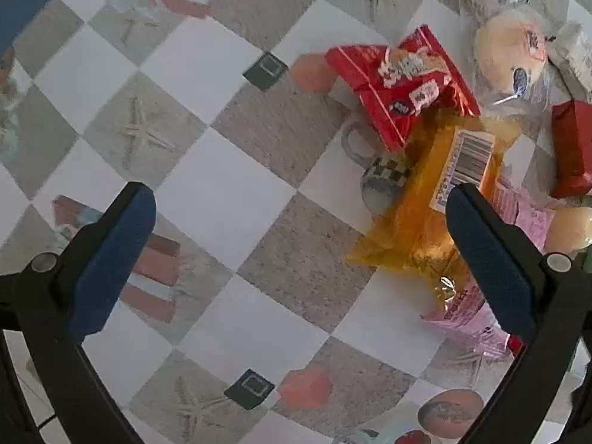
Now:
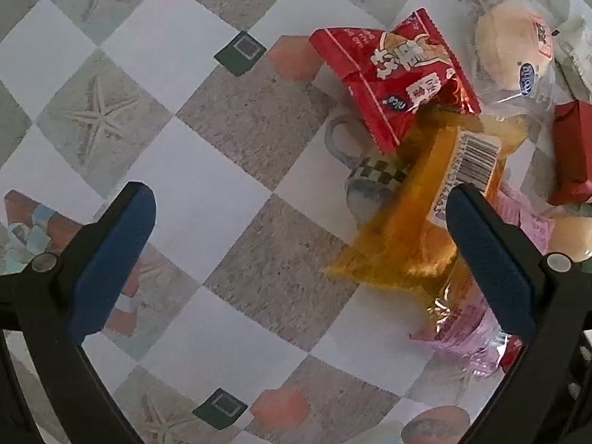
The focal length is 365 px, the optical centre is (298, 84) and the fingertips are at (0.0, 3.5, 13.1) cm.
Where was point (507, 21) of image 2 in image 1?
[500, 31]
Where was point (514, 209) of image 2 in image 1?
[512, 200]
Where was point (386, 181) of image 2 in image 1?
[397, 178]
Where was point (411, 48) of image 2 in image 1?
[412, 60]
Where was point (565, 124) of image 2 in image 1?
[562, 122]
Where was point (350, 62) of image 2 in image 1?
[360, 75]
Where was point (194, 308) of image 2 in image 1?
[227, 295]
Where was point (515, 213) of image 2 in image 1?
[513, 204]
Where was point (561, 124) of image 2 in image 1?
[559, 123]
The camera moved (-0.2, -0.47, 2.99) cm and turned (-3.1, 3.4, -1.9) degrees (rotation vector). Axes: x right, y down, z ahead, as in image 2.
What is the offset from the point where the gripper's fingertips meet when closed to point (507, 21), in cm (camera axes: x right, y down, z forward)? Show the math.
In image 1: (500, 31)
Lens distortion: noticeable, but triangulation still works here
With the camera's turn undone = (500, 31) rotated by (3.1, -3.4, 1.9) degrees = (476, 19)
Disparity in x = 476 - 507 = -31 px
Pixels from centre = 476 - 298 = 178 px
Depth = (focal length · move right - pixels from centre · move ahead) / disparity = (365 · (-0.2) - 178 · 2.99) / (-31) = (-73 - 532.22) / (-31) = -605.22 / (-31) = 19.5 cm
Right of the camera ≈ 12.9 cm
Down from the camera ≈ -3.8 cm
From the fingertips = (right, down, depth) - fingertips = (12.9, -3.8, 19.5) - (0.0, 3.5, 13.1) = (12.9, -7.3, 6.4) cm
Is that point where the fingertips would close? no
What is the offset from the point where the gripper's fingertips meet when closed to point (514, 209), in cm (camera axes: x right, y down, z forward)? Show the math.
In image 1: (512, 200)
Lens distortion: noticeable, but triangulation still works here
With the camera's turn undone = (512, 200) rotated by (3.1, -3.4, 1.9) degrees = (477, 182)
Disparity in x = 477 - 514 = -37 px
Pixels from centre = 477 - 298 = 179 px
Depth = (focal length · move right - pixels from centre · move ahead) / disparity = (365 · (-0.2) - 179 · 2.99) / (-37) = (-73 - 535.21) / (-37) = -608.21 / (-37) = 16.4 cm
Right of the camera ≈ 11.7 cm
Down from the camera ≈ 6.8 cm
From the fingertips = (right, down, depth) - fingertips = (11.7, 6.8, 16.4) - (0.0, 3.5, 13.1) = (11.7, 3.3, 3.3) cm
Is that point where the fingertips would close? no
